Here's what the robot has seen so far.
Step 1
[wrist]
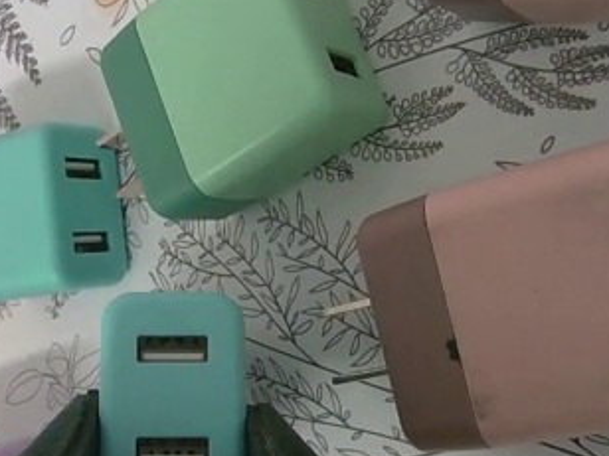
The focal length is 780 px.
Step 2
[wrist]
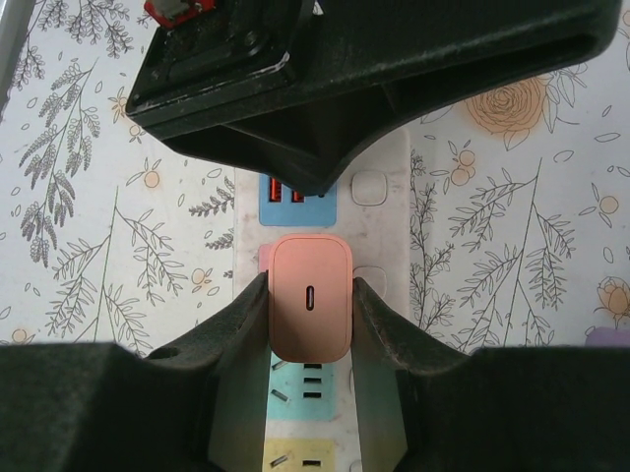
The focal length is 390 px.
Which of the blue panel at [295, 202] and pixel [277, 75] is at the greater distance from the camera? blue panel at [295, 202]
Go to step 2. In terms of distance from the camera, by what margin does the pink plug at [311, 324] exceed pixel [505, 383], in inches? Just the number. 3.6
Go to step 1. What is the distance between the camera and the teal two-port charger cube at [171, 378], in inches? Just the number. 5.1
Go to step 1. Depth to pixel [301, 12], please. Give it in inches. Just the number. 5.5
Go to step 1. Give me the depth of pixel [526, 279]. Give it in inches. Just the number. 4.6
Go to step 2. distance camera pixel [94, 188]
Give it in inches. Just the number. 8.0
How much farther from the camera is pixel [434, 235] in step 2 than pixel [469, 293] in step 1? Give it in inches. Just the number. 3.0
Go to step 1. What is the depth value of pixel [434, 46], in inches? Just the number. 6.0
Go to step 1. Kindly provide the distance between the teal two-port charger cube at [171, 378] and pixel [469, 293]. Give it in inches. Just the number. 2.0
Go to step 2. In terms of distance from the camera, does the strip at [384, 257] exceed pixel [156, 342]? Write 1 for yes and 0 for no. 0
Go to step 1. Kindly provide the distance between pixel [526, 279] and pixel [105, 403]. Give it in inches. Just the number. 2.7
